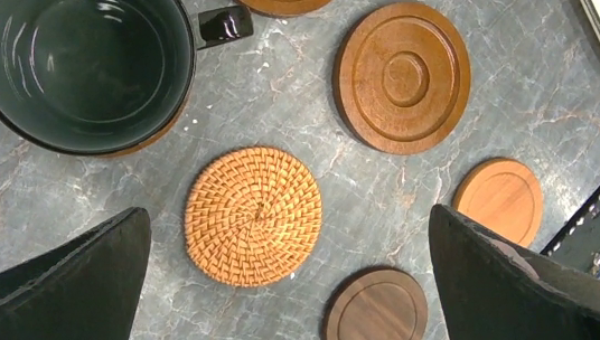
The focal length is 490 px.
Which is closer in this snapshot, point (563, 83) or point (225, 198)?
point (225, 198)

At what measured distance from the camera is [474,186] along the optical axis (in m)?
0.390

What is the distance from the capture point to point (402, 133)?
0.357 meters

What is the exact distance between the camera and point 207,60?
311mm

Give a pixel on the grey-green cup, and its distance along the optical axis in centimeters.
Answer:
(78,47), 27.5 centimeters

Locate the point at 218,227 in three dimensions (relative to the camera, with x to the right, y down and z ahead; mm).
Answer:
(-55, 39, 327)

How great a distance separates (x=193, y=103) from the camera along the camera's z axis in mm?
313

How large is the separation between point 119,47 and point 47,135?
0.094 m

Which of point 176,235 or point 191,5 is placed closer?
point 191,5

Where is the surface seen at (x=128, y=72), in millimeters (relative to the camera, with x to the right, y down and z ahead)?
(-103, -59, 286)

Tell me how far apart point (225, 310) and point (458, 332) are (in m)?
0.246

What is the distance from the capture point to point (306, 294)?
364 millimetres

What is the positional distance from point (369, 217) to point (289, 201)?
7.0 centimetres

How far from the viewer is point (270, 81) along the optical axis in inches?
12.89

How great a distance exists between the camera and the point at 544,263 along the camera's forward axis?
0.099 meters

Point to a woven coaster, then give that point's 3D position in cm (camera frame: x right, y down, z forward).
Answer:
[253,215], at (-3.2, 3.1, 33.2)

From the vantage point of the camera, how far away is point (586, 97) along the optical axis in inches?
16.65

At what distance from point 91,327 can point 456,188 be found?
1.098ft

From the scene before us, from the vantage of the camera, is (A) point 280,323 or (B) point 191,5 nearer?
(B) point 191,5
